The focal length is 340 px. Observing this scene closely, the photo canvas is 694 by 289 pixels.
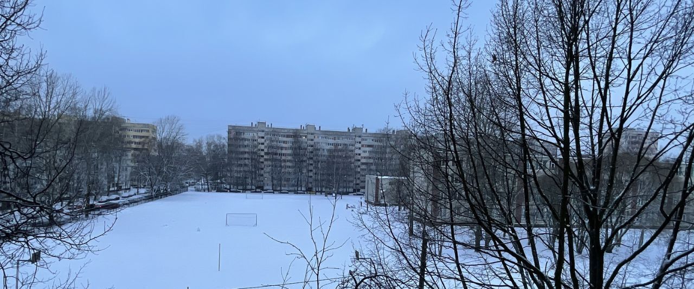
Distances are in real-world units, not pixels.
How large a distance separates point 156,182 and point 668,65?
36.7m

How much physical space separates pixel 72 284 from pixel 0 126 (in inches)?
292

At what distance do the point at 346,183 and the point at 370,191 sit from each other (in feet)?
54.4

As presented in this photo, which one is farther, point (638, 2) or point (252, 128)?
point (252, 128)

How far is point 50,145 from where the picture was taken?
24.2 feet

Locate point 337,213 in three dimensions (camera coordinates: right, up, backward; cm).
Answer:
(-67, -491, -2439)

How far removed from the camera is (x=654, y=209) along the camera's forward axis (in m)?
5.08

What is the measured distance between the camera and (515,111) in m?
2.15

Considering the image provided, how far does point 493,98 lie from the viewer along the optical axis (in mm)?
2248

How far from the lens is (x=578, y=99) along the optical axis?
1.78 m

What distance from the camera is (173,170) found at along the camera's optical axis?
3434 centimetres

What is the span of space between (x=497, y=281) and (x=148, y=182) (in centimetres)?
3510

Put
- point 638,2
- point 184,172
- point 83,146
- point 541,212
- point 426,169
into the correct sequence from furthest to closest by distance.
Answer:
point 184,172 → point 83,146 → point 426,169 → point 541,212 → point 638,2

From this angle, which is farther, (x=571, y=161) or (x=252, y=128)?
(x=252, y=128)

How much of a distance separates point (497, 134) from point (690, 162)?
3.60 ft

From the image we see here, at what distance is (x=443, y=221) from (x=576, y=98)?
1.04m

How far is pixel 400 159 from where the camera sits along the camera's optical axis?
3961mm

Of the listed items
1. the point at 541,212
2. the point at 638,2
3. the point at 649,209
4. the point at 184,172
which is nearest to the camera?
the point at 638,2

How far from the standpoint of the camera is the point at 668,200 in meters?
2.23

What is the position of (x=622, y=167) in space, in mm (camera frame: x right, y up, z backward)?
(2785, -236, -3482)

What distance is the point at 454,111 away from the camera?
2.47 meters

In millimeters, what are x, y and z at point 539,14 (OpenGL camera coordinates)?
(1112, 750, -1995)

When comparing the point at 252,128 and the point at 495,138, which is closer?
the point at 495,138
